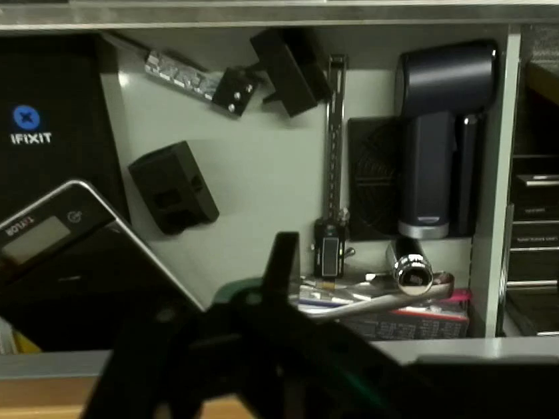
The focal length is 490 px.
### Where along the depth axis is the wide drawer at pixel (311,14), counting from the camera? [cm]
The estimated depth of the wide drawer at pixel (311,14) from the camera is 37.2 centimeters.

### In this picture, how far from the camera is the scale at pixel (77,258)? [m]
The scale at pixel (77,258) appears at a camera distance of 0.455 meters.

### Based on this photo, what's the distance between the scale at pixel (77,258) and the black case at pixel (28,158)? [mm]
The distance from the scale at pixel (77,258) to the black case at pixel (28,158) is 100 millimeters.

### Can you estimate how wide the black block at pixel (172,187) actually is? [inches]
The span of the black block at pixel (172,187) from edge to edge is 2.2 inches.

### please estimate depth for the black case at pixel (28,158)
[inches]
The camera sees the black case at pixel (28,158) at a depth of 17.1 inches.

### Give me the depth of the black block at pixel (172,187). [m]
From the viewpoint of this photo, the black block at pixel (172,187) is 0.432 meters away.

